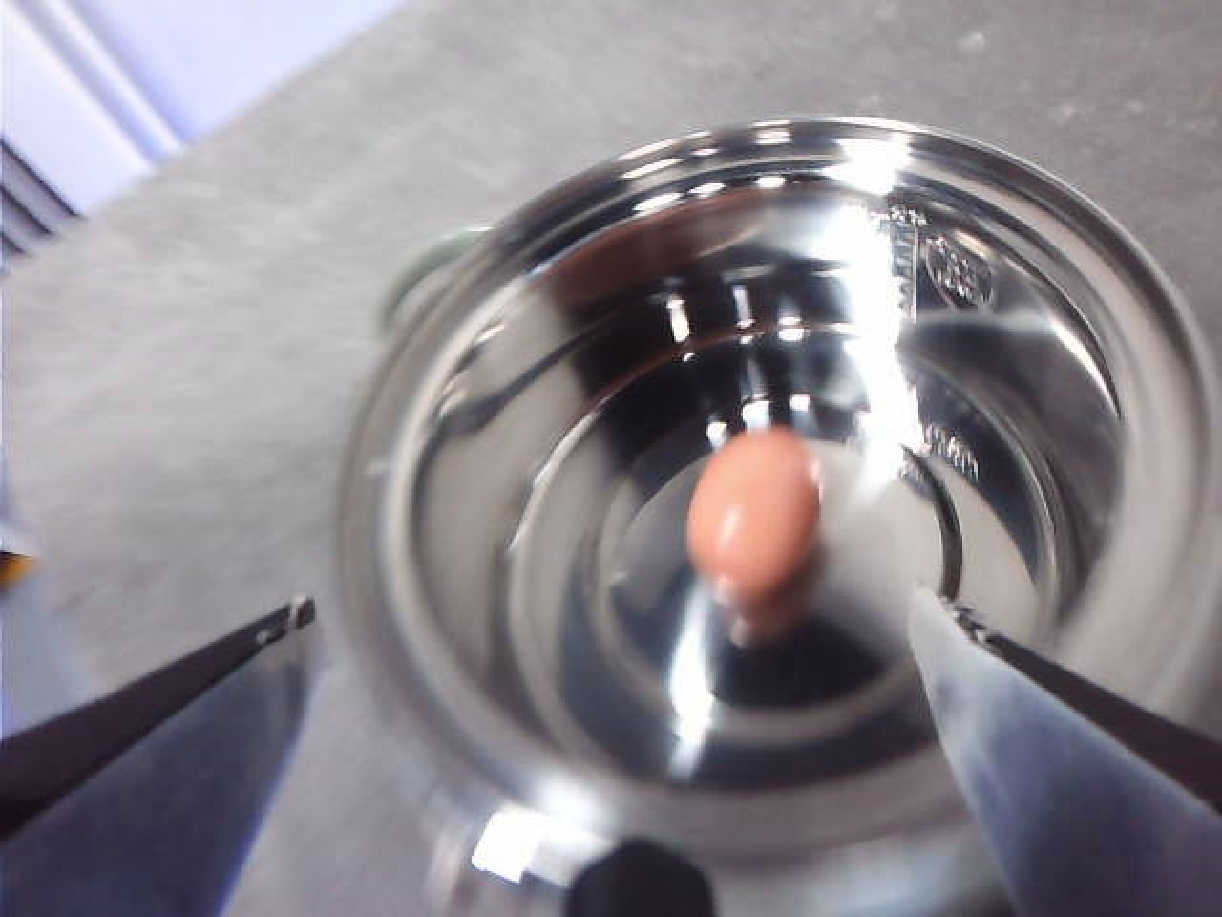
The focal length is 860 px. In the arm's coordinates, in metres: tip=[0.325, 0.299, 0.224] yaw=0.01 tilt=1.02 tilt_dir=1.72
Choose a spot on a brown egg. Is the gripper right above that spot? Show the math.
Brown egg: at (753, 514)
Going straight down, the gripper lands at: (748, 884)
Offset right in the picture ~ 0.017 m
Offset up in the picture ~ 0.090 m
Picture right, in the arm's axes = (cos(yaw), sin(yaw)) = (cos(0.01), sin(0.01)) = (1.000, 0.010)
Picture up, in the arm's axes = (-sin(yaw), cos(yaw)) = (-0.010, 1.000)
Move = offset right * picture right + offset up * picture up = 0.017 * (1.000, 0.010) + 0.090 * (-0.010, 1.000) = (0.016, 0.090) m
New position = tip + move = (0.325, 0.299) + (0.016, 0.090) = (0.341, 0.389) m
Distance to move = sqrt(0.016**2 + 0.090**2) = 0.091 m
Lined up (within 0.02 m)? 0.091 >= 0.02, so no
